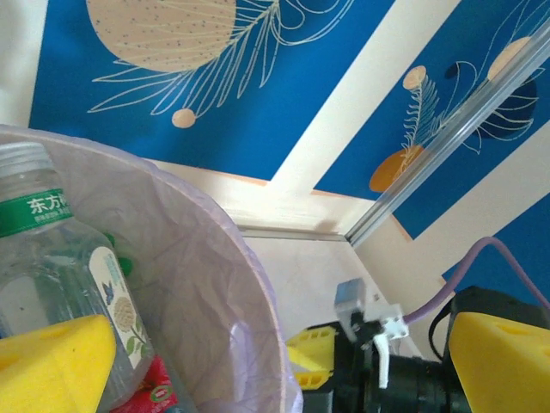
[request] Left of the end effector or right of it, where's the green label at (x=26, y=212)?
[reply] That's left.
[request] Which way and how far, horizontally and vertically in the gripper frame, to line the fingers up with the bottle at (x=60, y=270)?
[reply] Shift 12.0 cm to the left and 4.0 cm down.
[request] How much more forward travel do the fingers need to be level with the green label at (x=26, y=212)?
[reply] 9.5 cm in the pointing direction.
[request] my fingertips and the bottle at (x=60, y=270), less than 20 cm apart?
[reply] Yes.
